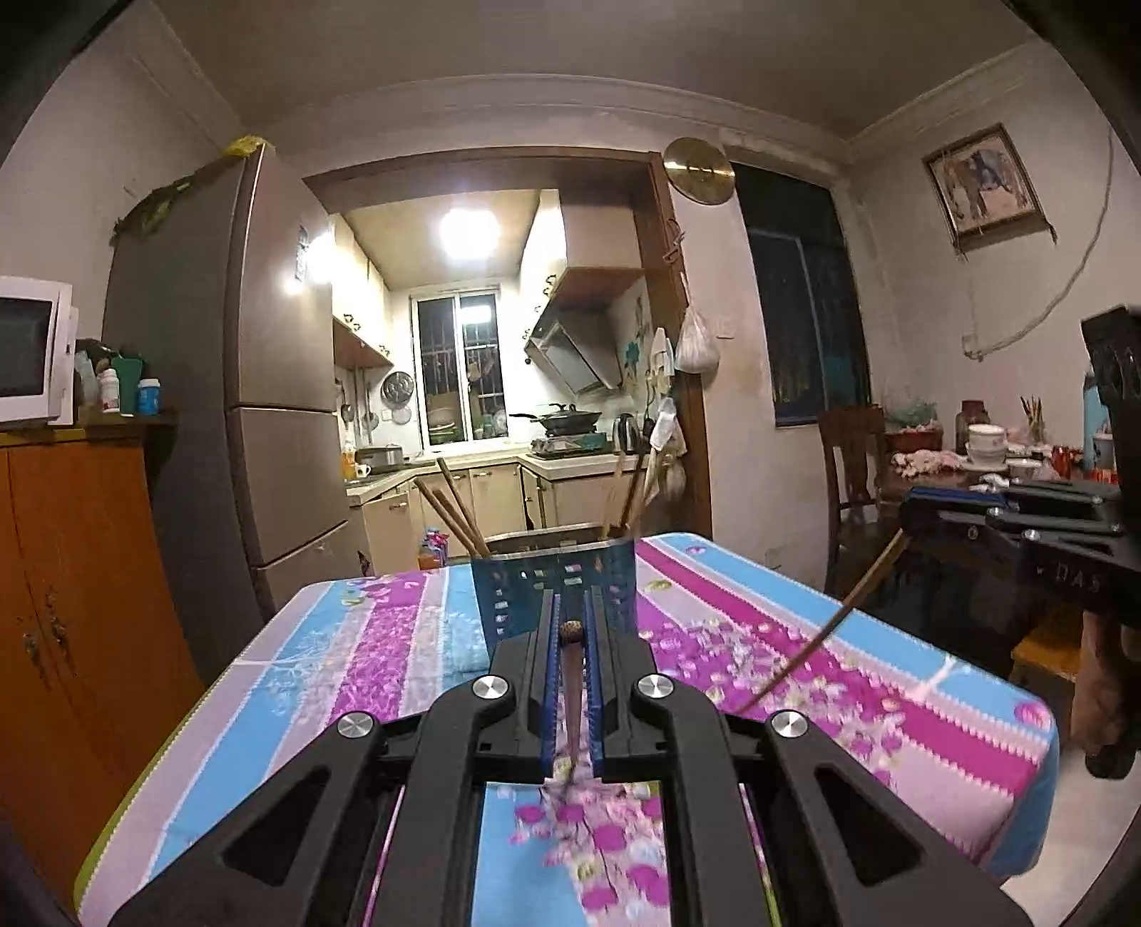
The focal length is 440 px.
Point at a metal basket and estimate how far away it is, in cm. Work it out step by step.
Location: (564, 561)
Edge pixels: (477, 599), (634, 571)
Span in the image = √((634 - 477)² + (599 - 571)²) = 159 px
Actual span ≈ 14.0 cm
Depth = focal length · actual span / span in the image = 440 · 14.0 / 159 = 38.7 cm
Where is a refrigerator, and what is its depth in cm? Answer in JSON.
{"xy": [212, 297], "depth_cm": 68.2}
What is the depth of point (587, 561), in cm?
36.6
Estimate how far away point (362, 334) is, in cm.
237.3
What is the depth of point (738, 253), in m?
1.59
